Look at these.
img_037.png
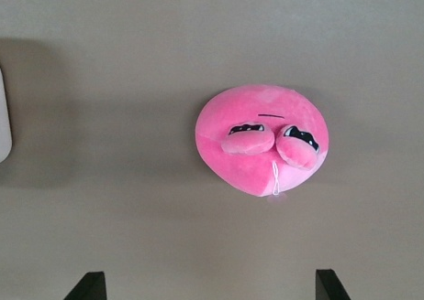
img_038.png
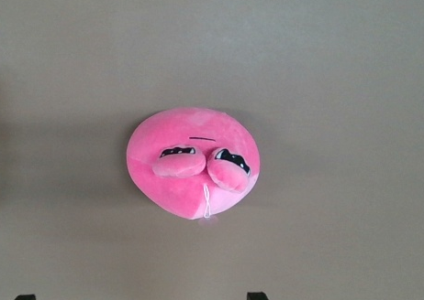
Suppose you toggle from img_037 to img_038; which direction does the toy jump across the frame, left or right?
Left

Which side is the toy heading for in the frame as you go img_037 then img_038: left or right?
Left

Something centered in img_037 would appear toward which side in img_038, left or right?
Left

